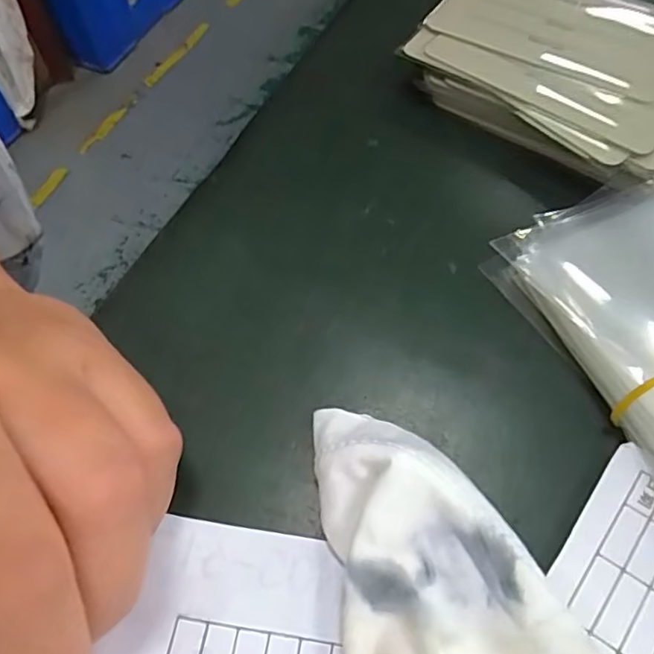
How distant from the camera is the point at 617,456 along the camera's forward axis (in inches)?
5.40

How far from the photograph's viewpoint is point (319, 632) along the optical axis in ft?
0.414

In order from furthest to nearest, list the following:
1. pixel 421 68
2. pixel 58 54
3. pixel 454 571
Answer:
pixel 58 54, pixel 421 68, pixel 454 571

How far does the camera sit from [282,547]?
136 millimetres

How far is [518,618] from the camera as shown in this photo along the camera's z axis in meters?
0.115

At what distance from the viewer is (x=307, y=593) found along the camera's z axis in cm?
13.0

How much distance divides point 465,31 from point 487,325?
0.113 m

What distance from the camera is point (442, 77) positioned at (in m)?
0.204

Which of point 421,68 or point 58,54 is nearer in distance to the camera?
point 421,68

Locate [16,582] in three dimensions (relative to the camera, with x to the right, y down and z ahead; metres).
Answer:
(-0.048, 0.039, 0.089)

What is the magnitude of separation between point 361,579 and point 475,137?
0.496 feet

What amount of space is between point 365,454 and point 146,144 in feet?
4.868

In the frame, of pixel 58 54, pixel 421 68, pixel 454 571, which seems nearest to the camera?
pixel 454 571

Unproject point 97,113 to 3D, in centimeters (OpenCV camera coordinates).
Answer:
(-60.8, -56.6, 159.9)

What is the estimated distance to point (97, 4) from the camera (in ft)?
4.778

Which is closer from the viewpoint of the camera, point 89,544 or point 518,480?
point 89,544

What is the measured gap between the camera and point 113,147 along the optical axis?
1441mm

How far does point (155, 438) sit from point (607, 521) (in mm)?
104

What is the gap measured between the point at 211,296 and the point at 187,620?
0.090 metres

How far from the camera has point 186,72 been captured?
1550mm

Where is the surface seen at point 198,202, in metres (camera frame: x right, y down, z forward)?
(-0.042, -0.041, 0.194)
